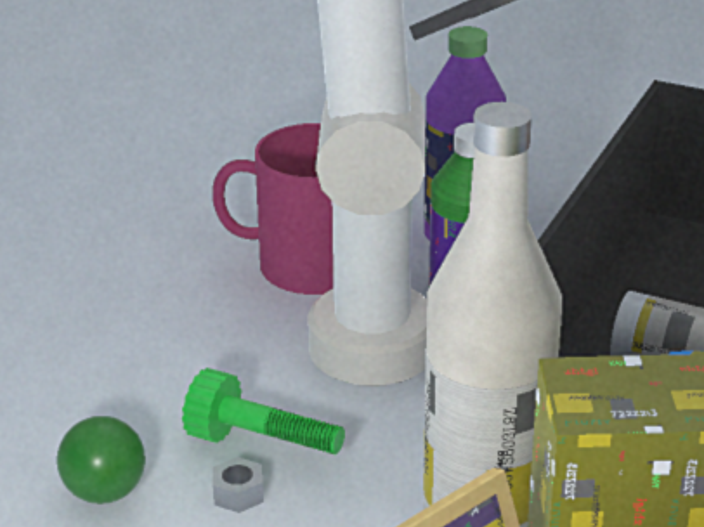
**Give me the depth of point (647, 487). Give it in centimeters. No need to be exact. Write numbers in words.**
seventy-eight centimetres

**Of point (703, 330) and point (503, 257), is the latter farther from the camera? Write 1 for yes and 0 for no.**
0

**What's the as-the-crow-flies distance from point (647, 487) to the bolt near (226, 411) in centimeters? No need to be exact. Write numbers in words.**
thirty-eight centimetres

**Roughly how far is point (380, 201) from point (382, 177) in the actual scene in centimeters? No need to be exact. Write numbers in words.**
two centimetres

